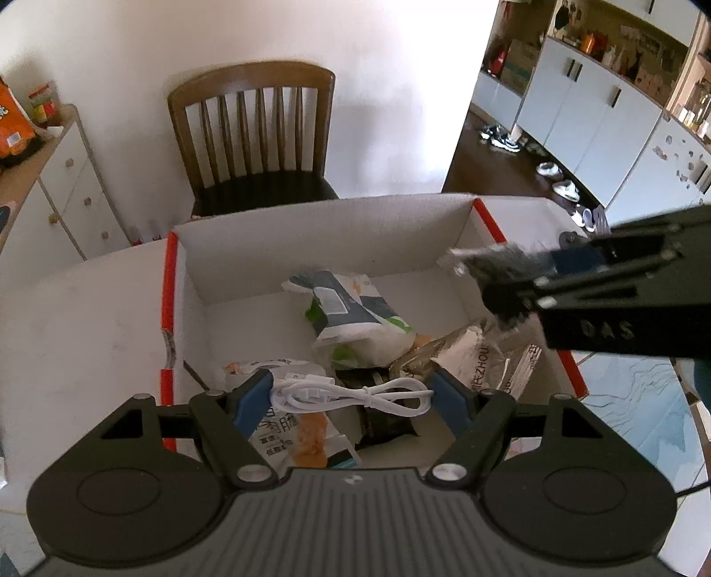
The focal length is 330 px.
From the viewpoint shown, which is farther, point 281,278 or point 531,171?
point 531,171

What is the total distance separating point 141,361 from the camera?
27.3cm

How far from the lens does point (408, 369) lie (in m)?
0.240

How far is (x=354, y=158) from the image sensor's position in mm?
1121

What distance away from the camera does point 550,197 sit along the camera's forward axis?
1.878 metres

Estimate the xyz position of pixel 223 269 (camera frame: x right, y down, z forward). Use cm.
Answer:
(-11.6, -2.3, 28.1)

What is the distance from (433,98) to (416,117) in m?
0.096

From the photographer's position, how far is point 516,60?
1830mm

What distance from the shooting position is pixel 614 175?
1463mm

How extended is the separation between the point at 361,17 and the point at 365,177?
0.623m

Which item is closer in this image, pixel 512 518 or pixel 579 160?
pixel 512 518

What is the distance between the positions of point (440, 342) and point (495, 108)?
2.751 meters

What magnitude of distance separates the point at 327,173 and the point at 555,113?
1.796 metres

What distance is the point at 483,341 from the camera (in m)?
0.221

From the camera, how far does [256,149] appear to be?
894 millimetres

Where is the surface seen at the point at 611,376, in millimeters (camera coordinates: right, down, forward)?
(328, 102, 318)

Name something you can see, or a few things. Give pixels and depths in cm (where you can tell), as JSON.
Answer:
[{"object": "open red-and-white cardboard box", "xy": [175, 285], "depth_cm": 21.4}, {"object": "brown wooden chair", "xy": [259, 194], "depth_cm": 89.8}, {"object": "coiled white cable", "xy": [355, 393]}, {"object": "dark bag", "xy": [498, 261]}]

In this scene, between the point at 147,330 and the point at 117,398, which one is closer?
the point at 117,398
